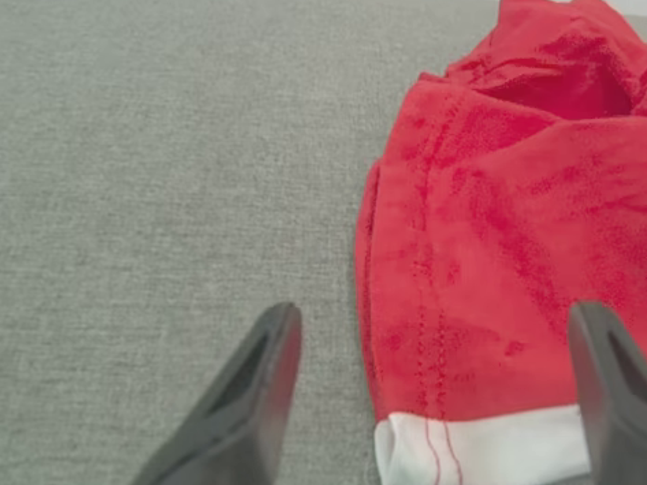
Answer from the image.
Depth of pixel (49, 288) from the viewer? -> Approx. 19.3 cm
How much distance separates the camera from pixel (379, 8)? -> Approx. 35.9 cm
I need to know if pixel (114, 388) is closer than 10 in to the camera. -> Yes
